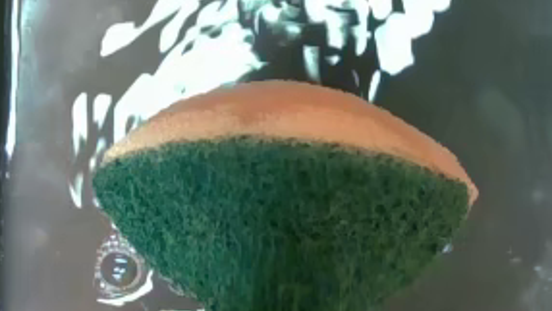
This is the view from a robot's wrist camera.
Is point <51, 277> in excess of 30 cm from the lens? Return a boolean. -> False
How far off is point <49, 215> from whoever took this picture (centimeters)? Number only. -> 18.3
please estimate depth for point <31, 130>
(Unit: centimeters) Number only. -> 17.8
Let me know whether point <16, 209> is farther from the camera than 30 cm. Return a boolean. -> False
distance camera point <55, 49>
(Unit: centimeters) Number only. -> 17.4
